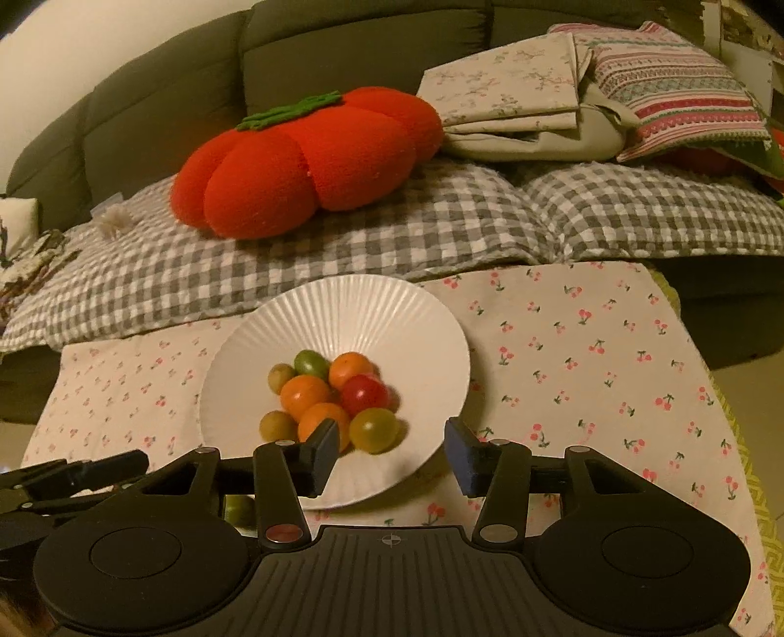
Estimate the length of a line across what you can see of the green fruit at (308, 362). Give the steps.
True size ≈ 3.0 cm
Opposite edges: (294, 359), (329, 368)
Size in the image = √((329 − 294)² + (368 − 359)²) = 36 px
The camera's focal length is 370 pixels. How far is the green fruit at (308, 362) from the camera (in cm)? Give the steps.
Distance = focal length × true size ÷ size in the image = 370 × 3.0 ÷ 36 = 30.8 cm
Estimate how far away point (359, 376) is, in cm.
25.6
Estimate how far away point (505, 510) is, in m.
0.07
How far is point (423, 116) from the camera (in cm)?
37.8
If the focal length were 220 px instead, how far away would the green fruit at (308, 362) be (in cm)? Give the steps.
Distance = focal length × true size ÷ size in the image = 220 × 3.0 ÷ 36 = 18.3 cm
